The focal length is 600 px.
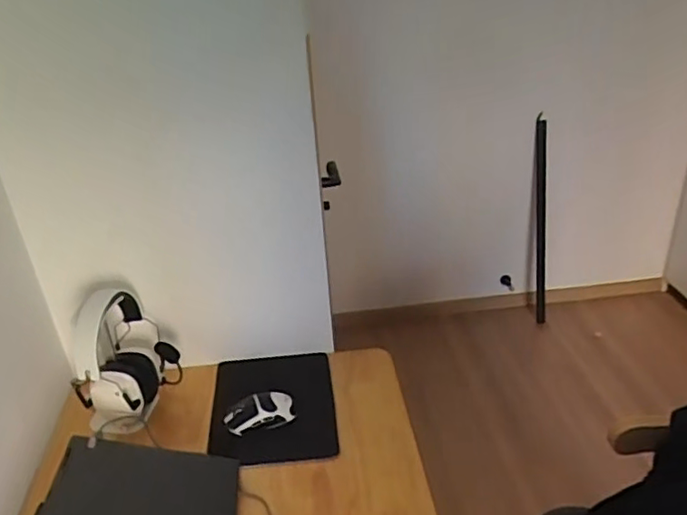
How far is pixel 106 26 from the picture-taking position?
0.651 metres

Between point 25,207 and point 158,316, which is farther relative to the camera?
point 158,316

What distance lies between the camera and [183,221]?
1.025 metres

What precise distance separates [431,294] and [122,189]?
1832 millimetres

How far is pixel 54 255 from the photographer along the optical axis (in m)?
0.989

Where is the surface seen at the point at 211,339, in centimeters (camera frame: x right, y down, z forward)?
(-28.6, 17.8, 127.8)

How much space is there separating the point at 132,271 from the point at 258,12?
73.5cm

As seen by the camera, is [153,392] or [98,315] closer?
[98,315]

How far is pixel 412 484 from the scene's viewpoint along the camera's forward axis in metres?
0.860

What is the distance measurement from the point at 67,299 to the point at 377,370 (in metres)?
0.568

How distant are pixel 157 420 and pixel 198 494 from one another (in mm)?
180

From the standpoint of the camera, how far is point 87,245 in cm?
100.9

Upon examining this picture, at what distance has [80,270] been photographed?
1.033 m

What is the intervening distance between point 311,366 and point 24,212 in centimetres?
56.5

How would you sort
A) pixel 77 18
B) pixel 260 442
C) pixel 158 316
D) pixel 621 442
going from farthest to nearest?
pixel 158 316 → pixel 621 442 → pixel 260 442 → pixel 77 18

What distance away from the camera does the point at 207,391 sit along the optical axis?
41.74 inches

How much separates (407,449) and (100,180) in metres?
0.643

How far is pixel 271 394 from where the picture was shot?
98.9 cm

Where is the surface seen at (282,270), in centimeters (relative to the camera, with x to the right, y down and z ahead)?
(-11.7, 2.5, 114.4)

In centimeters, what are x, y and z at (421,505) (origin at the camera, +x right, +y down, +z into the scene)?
(10.7, 34.1, 83.2)

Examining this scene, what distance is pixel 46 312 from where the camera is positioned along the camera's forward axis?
3.315ft

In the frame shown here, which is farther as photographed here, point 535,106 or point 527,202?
point 527,202

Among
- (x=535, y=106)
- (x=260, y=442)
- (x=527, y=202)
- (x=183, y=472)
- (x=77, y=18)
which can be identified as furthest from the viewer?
(x=527, y=202)
